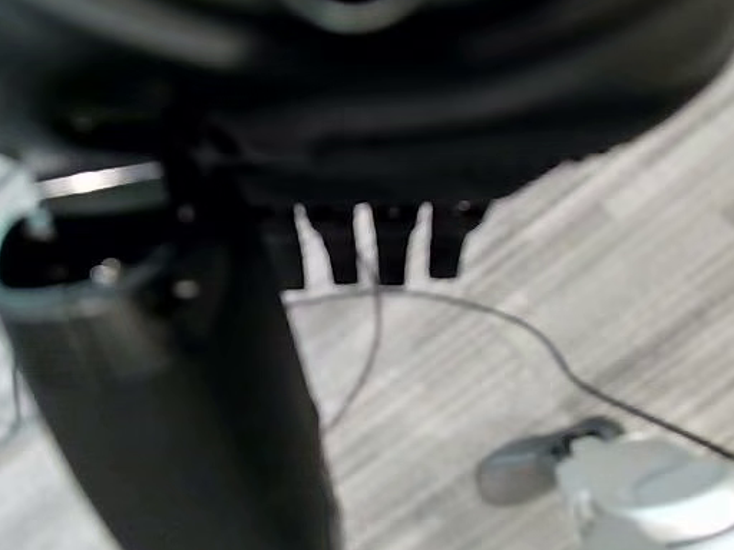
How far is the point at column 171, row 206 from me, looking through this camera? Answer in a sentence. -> The camera is separated from the point at column 171, row 206 by 67 mm.
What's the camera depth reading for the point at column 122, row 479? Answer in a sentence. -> The distance between the lens and the point at column 122, row 479 is 75 mm.
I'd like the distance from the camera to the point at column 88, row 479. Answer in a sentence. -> From the viewpoint of this photo, the point at column 88, row 479 is 75 mm away.
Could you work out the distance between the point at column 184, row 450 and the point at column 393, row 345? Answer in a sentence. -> The Euclidean distance from the point at column 184, row 450 to the point at column 393, row 345 measures 576 mm.
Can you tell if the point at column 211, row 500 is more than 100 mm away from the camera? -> No
